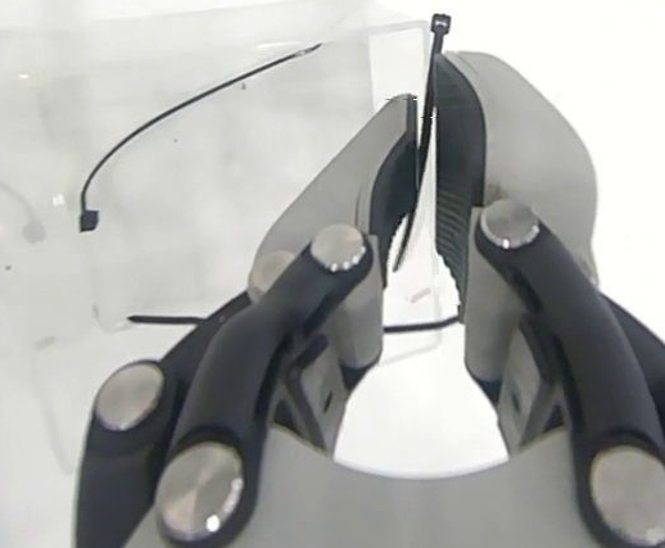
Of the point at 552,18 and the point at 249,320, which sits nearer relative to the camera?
the point at 249,320

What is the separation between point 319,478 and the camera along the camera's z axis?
7.2 cm

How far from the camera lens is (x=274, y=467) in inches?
2.86

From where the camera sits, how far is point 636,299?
26.3cm

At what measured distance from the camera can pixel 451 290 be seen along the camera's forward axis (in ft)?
0.747

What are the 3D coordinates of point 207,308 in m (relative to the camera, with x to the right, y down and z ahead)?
(-0.038, 0.008, 0.203)

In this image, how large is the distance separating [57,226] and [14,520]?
0.321 ft

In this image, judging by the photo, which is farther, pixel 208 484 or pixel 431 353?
pixel 431 353

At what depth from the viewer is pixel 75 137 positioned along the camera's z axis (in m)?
0.164

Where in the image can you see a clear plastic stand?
(197, 221)

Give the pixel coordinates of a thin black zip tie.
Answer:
[440, 19]

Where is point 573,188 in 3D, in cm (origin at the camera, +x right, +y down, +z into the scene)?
(4.0, -1.4, 9.1)

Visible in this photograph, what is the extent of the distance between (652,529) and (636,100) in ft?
0.636

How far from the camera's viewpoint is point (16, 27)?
5.71 inches

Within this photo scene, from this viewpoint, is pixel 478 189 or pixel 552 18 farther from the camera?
pixel 552 18

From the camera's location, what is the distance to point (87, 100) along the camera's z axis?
0.521ft

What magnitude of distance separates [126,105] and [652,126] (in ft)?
0.646

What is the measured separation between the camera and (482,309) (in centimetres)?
9.0

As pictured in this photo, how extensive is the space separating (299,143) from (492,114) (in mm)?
94
